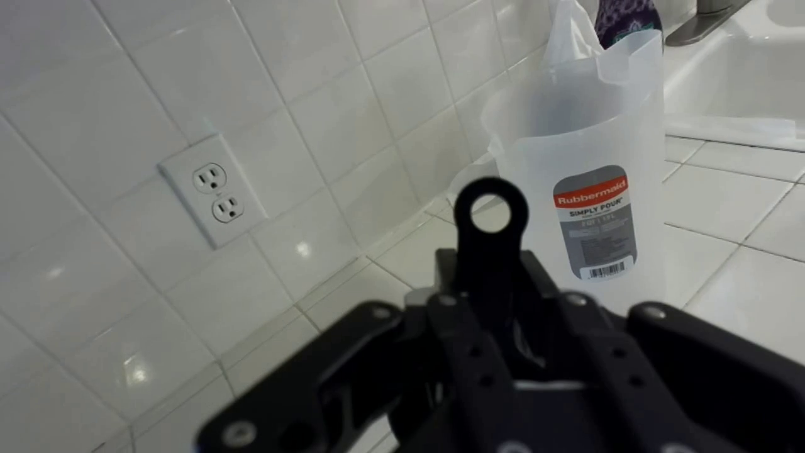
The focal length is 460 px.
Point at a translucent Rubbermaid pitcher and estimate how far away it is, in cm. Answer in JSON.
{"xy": [585, 163], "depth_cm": 30.4}
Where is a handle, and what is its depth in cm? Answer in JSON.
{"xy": [490, 248], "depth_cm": 15.6}
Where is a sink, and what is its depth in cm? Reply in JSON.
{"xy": [736, 82], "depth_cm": 87.6}
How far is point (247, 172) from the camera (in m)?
0.521
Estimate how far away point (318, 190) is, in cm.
57.9
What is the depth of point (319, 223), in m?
0.595
